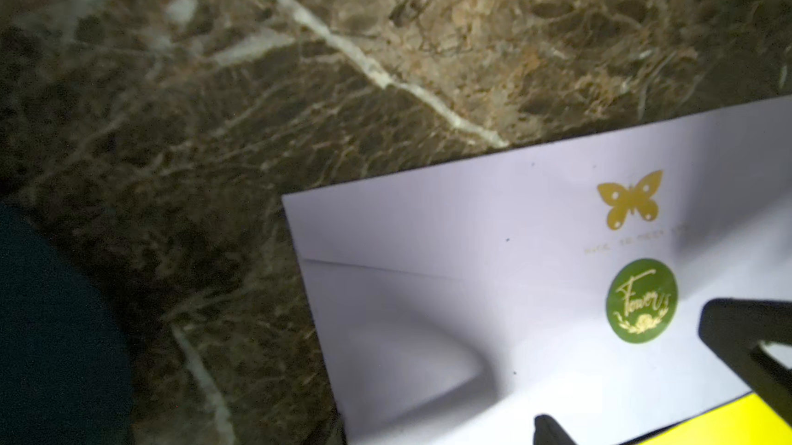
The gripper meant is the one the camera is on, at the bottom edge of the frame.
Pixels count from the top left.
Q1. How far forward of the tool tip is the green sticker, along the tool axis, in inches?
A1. 1.4 in

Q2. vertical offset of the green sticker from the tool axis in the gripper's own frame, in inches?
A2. up 0.8 in

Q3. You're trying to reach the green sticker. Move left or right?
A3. right

